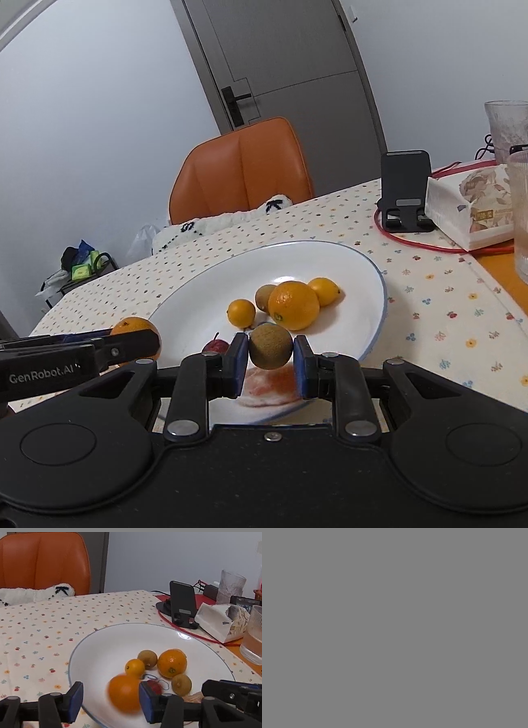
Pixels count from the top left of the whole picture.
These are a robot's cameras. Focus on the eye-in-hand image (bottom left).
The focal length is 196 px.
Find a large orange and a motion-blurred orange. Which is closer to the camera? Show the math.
Large orange: at (171, 662), depth ≈ 23.6 cm
Motion-blurred orange: at (125, 696), depth ≈ 19.2 cm
Comparison: 19.2 < 23.6
Answer: motion-blurred orange
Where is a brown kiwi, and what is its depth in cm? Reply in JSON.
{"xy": [147, 659], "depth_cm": 25.3}
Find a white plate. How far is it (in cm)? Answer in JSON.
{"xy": [103, 648], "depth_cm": 26.6}
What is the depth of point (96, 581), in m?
1.807
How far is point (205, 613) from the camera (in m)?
0.369
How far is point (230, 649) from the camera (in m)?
0.346
